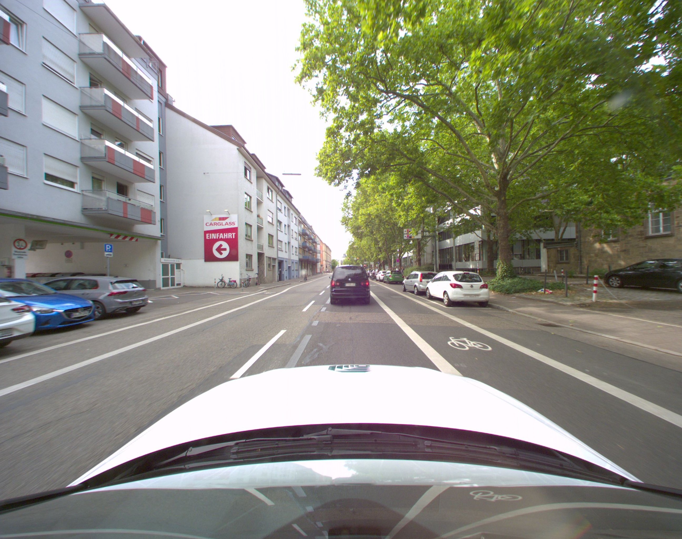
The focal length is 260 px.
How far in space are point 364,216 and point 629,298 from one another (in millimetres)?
22248

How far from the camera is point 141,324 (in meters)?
7.79

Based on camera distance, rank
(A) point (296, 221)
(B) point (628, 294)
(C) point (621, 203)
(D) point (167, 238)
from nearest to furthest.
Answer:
(B) point (628, 294), (C) point (621, 203), (D) point (167, 238), (A) point (296, 221)

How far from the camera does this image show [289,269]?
42.9 m

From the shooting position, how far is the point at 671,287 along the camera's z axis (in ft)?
35.7

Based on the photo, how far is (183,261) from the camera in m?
22.2

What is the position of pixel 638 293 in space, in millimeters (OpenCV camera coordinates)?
(12544, 1085, 10912)

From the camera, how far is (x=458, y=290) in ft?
33.8

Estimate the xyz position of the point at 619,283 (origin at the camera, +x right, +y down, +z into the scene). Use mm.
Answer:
(13846, 796, 12891)

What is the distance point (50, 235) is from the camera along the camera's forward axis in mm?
15570

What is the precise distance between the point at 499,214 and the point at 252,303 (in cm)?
1436

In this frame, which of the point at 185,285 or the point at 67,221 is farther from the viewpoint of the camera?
the point at 185,285

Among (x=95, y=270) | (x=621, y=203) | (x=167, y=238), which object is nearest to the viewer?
(x=621, y=203)

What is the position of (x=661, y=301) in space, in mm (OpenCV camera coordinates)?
(11205, 1183, 9056)

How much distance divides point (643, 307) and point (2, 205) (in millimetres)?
24704

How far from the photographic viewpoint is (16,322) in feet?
17.0

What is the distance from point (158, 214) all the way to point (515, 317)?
2361 centimetres

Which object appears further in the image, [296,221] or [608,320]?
[296,221]

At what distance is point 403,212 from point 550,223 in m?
26.9

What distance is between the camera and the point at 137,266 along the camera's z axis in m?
19.3

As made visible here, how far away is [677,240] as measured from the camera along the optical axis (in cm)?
1816

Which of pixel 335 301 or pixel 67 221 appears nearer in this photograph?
pixel 335 301

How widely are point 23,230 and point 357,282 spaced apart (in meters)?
16.1
